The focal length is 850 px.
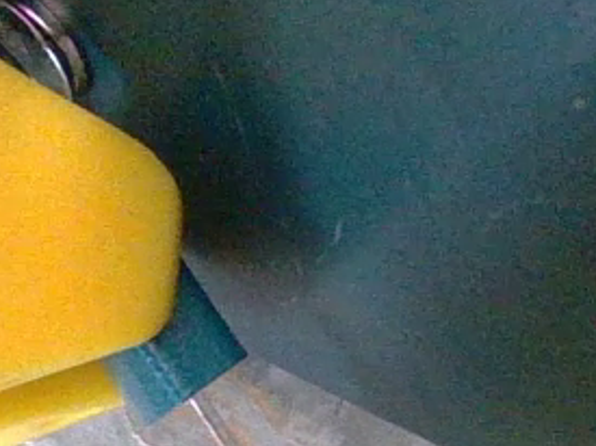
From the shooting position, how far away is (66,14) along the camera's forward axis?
0.268 feet

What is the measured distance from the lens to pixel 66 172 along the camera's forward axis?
6.5 centimetres

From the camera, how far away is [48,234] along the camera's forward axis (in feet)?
0.21

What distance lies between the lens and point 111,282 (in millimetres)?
68

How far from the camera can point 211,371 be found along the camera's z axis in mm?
76

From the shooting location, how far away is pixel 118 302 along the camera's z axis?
0.07 m

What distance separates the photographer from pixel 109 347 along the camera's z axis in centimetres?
6.8

